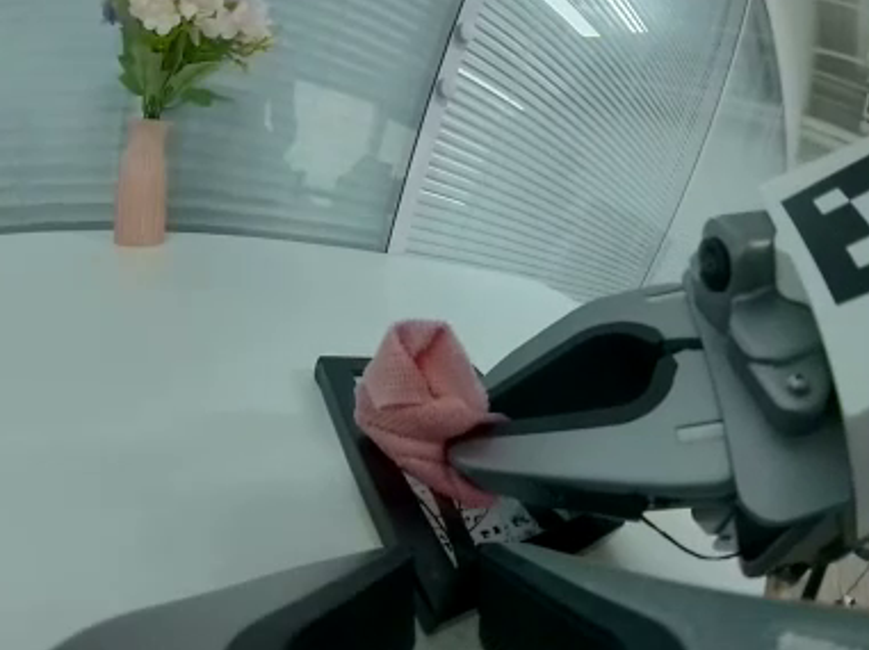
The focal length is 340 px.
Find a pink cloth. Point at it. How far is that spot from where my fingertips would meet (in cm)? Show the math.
Where the fingertips would meet: pixel (456, 523), depth ≈ 11.0 cm
Pink cloth: pixel (420, 393), depth ≈ 12.5 cm
Ahead = object depth - fingertip depth = 12.5 - 11.0 = 1.5 cm
Right of the fingertips ≈ -1.2 cm
Down from the fingertips ≈ -4.3 cm
Straight-line distance = √(ahead² + right² + down²) = √(1.5² + (-1.2)² + (-4.3)²) = 4.7 cm
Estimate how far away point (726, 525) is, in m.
0.101
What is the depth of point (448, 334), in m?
0.128
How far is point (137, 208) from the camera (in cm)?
26.8
